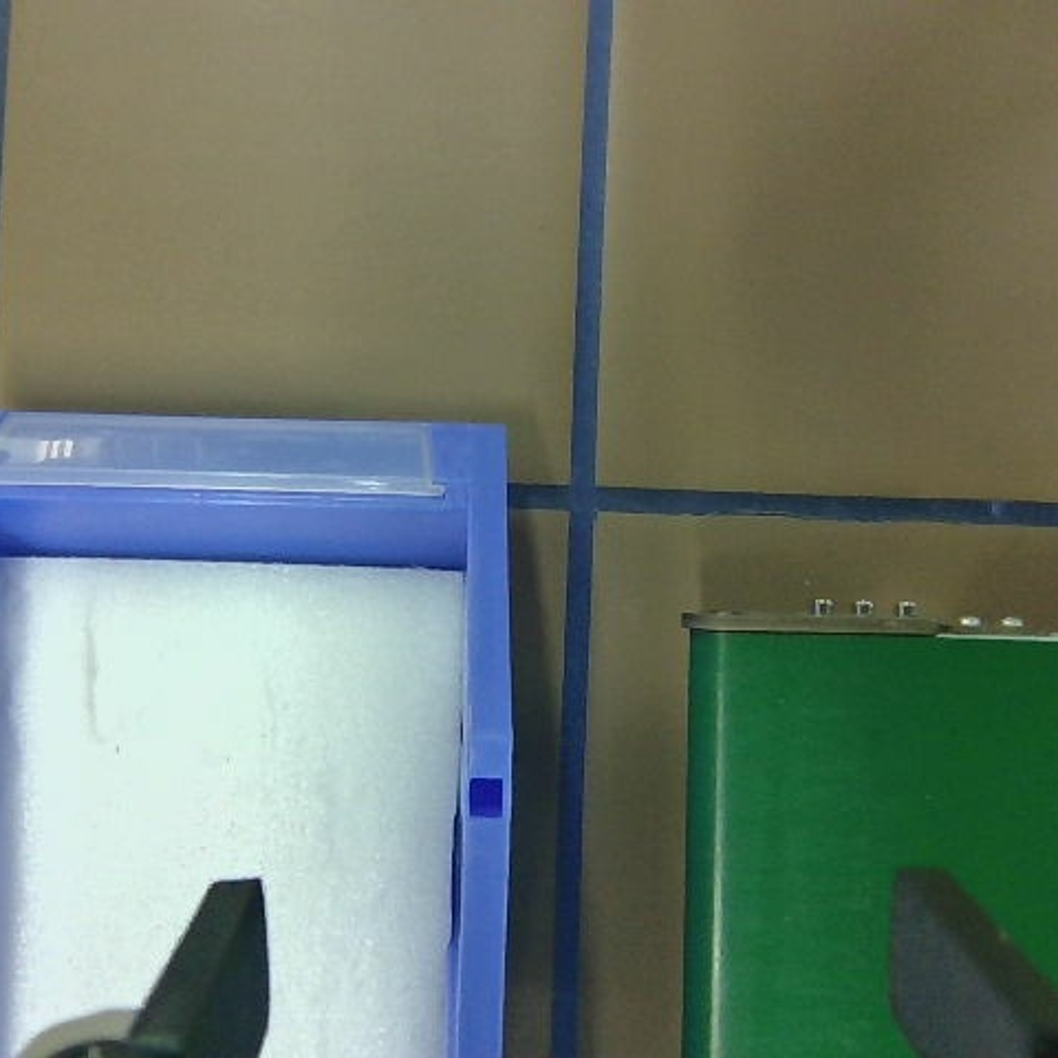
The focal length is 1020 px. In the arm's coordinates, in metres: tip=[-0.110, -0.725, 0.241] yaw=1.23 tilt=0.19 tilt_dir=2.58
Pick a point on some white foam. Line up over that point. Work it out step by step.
White foam: at (203, 721)
Spot straight below the gripper: (504, 722)
Error right in the image ≈ -0.110 m
Error up in the image ≈ 0.007 m
Image right, in the arm's axes = (cos(yaw), sin(yaw)) = (cos(1.23), sin(1.23)) = (0.334, 0.942)
Image up, in the arm's axes = (-sin(yaw), cos(yaw)) = (-0.942, 0.334)
Move = error right × image right + error up × image up = -0.110 × (0.334, 0.942) + 0.007 × (-0.942, 0.334) = (-0.043, -0.101) m
New position = tip + move = (-0.110, -0.725) + (-0.043, -0.101) = (-0.153, -0.826) m
Length of the move = √((-0.043)² + (-0.101)²) = 0.110 m
Lined up before moving (within 0.02 m)? 0.110 ≥ 0.02, so no
